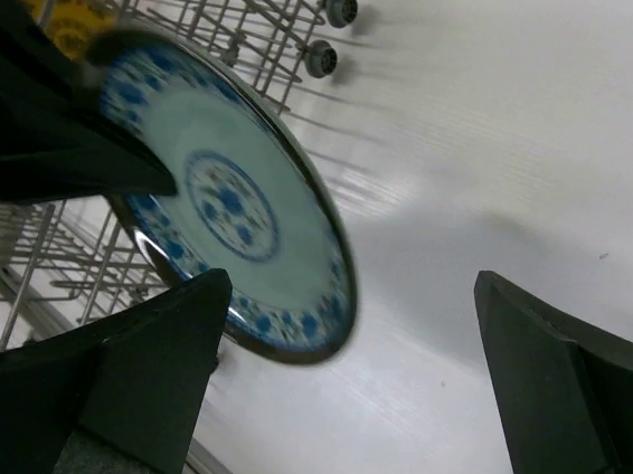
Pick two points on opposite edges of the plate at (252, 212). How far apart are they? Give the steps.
Physical span ≈ 14.6 cm
Edge pixels: (100, 38), (336, 351)
Span in pixels = √((336 - 100)² + (351 - 38)²) = 392 px
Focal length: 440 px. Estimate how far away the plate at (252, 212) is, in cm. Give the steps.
Depth = focal length · physical span / span in pixels = 440 · 14.6 / 392 = 16.4 cm
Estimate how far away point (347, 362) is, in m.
0.40
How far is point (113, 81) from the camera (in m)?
0.17
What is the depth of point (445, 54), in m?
0.40
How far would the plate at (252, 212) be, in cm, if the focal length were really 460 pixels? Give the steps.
Depth = focal length · physical span / span in pixels = 460 · 14.6 / 392 = 17.1 cm
